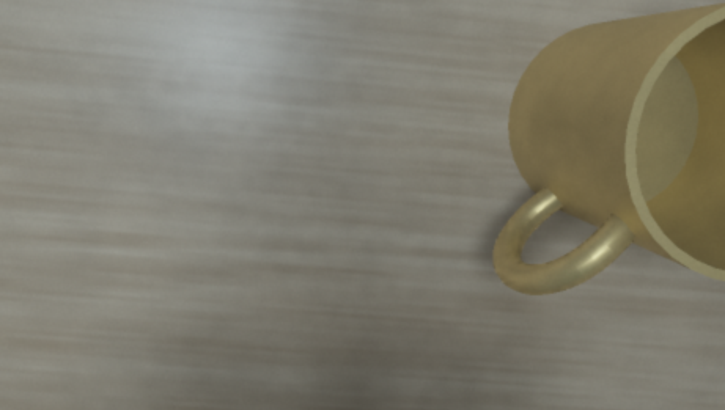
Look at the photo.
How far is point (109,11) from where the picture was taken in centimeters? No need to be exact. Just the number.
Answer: 30
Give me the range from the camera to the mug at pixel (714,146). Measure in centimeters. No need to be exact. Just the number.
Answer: 32
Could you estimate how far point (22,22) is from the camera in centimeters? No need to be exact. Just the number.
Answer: 30
